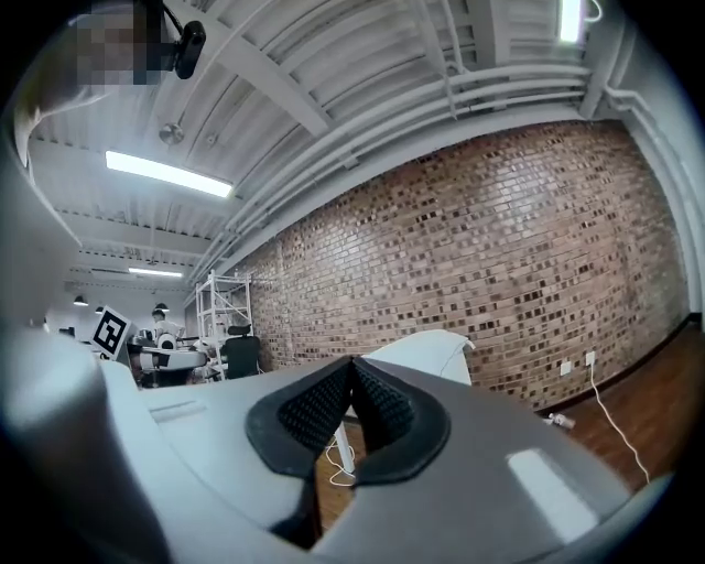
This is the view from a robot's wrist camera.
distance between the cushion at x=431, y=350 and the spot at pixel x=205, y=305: 537 cm
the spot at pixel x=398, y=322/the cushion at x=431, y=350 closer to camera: the cushion at x=431, y=350
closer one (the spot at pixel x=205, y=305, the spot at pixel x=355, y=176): the spot at pixel x=355, y=176
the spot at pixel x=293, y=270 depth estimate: 195 cm
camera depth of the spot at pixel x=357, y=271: 150 cm
